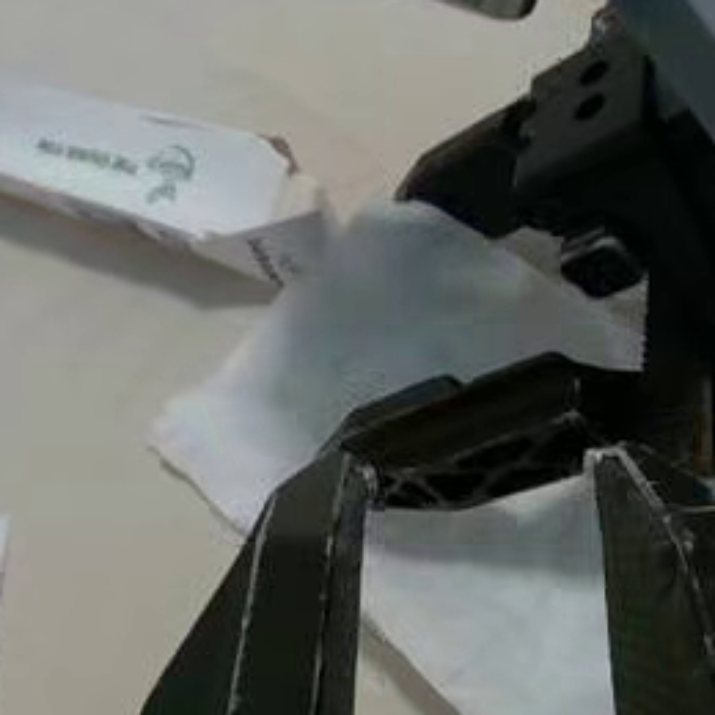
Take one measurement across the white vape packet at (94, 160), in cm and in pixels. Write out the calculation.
Physical size ≈ 3.2 cm
Endpoints: (77, 216), (111, 106)
Size in pixels = √((111 - 77)² + (216 - 106)²) = 115 px
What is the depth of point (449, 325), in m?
0.277
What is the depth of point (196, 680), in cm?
7.6
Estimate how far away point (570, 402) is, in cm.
19.9
